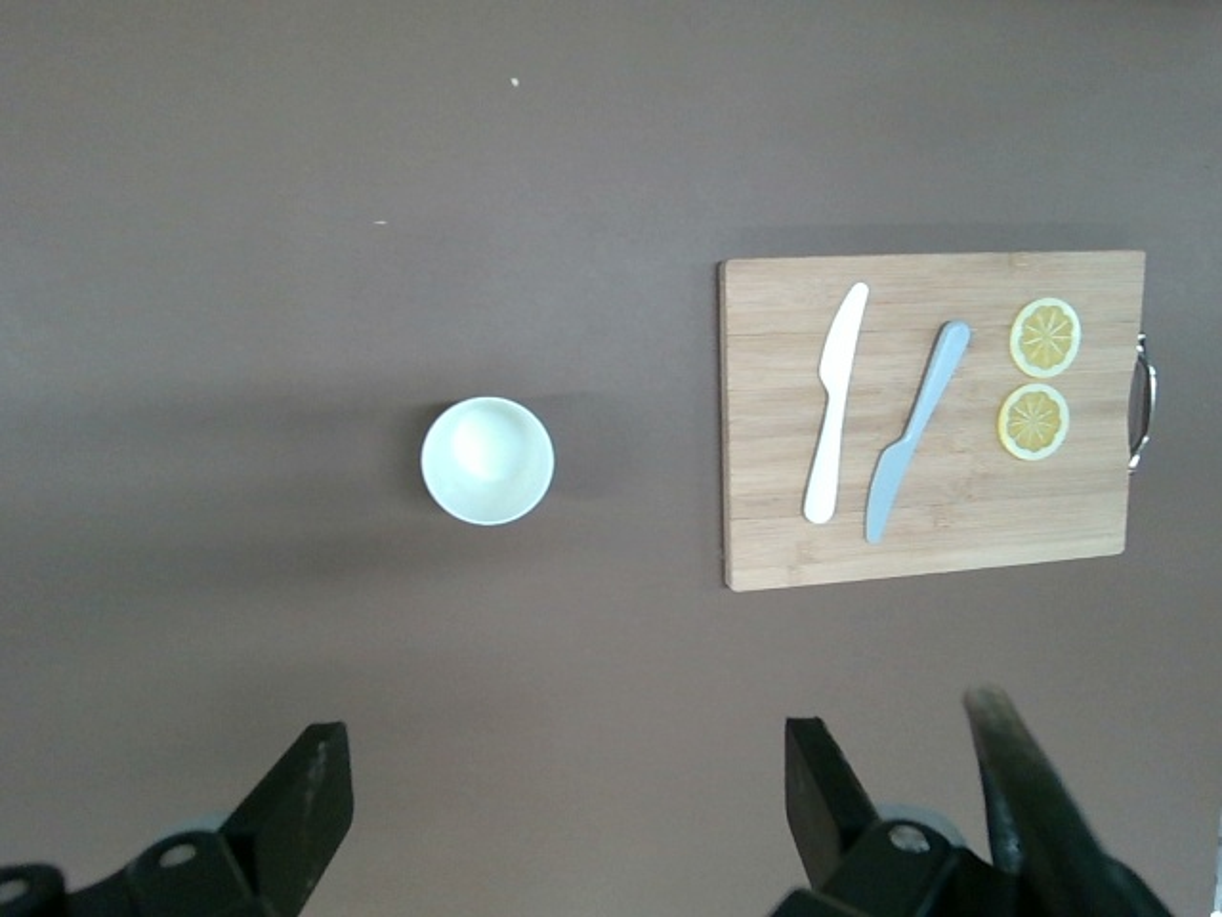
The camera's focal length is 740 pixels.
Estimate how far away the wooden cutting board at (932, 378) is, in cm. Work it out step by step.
Physical size ≈ 23.2 cm
Opposite edges: (930, 257), (937, 570)
Size in the image = sqrt((937 - 930)^2 + (570 - 257)^2) = 313 px
Distance from the camera = focal length * physical size / size in the image = 740 * 23.2 / 313 = 54.8 cm
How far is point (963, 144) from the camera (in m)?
0.529
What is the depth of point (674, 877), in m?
0.579
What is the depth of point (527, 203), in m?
0.492
